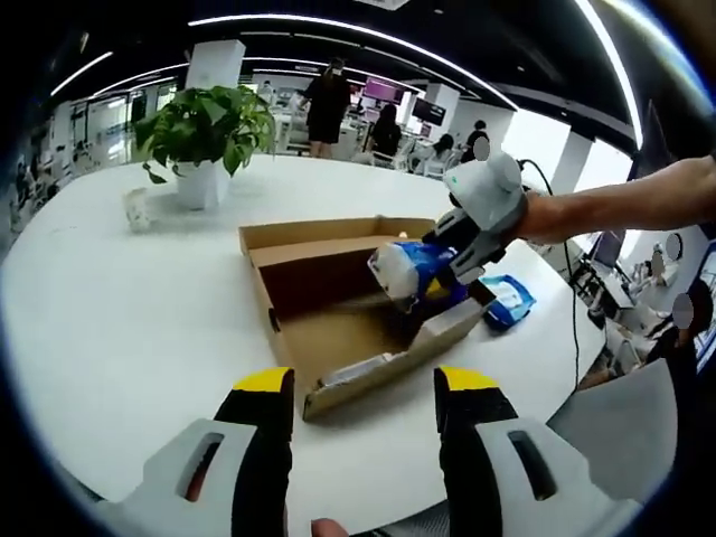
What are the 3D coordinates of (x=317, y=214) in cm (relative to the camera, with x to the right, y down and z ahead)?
(-12.1, -12.9, 56.1)

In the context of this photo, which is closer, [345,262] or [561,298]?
[345,262]

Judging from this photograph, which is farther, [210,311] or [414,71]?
[414,71]

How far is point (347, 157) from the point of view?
3008 mm

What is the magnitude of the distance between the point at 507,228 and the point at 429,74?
22.531 feet

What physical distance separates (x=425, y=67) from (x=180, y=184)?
20.655 feet

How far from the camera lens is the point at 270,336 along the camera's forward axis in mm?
252

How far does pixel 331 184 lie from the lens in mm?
765

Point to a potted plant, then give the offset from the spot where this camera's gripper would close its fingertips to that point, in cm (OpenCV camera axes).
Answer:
[201, 129], offset (-31.7, -31.8, 19.2)

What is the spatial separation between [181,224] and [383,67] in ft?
22.47

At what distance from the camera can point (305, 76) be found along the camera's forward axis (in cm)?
442.4

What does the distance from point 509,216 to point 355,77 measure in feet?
21.95

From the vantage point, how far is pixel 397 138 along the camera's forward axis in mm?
2637

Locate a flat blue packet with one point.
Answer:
(506,302)

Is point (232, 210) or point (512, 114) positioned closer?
point (232, 210)

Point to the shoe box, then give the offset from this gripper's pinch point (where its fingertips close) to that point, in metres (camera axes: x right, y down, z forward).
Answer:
(336, 324), offset (-0.039, 0.029, 0.191)

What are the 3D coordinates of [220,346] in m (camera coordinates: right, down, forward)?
(-0.180, 0.098, 0.240)

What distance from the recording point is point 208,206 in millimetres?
466

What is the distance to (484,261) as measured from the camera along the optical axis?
0.795 ft

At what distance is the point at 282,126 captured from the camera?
8.960ft
